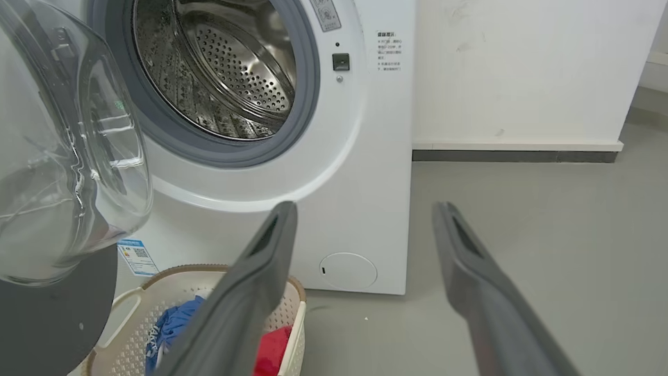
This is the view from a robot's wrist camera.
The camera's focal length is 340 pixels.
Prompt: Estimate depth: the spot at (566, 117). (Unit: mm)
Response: ~980 mm

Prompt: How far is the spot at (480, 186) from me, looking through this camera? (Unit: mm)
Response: ~999 mm

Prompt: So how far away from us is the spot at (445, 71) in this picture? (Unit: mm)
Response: ~981 mm

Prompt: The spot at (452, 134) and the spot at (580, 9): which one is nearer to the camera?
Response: the spot at (580, 9)

